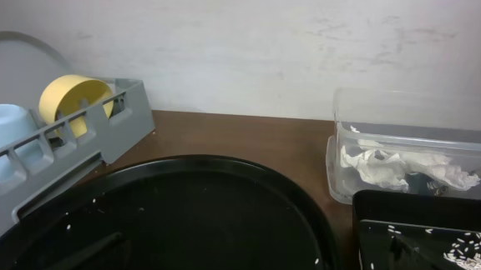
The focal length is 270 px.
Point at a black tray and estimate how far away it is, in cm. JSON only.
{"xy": [199, 227], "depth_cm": 32.2}
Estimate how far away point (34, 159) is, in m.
0.332
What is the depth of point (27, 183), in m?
0.319
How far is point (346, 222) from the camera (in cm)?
33.3
